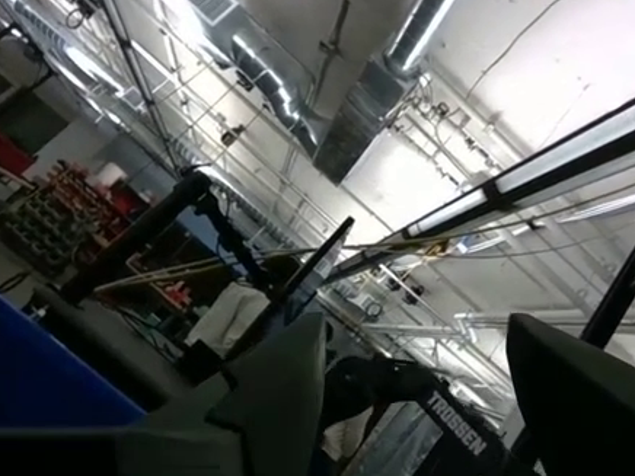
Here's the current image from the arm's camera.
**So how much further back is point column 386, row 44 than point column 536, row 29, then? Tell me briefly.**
1.7ft more distance.

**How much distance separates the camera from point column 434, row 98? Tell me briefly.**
About 10.0ft from the camera.

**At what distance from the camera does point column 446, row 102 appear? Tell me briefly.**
The depth is 10.0ft.

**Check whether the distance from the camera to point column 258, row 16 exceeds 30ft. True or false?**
false

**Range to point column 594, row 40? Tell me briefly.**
6.7ft or so.

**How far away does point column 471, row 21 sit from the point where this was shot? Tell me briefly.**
8.2ft.

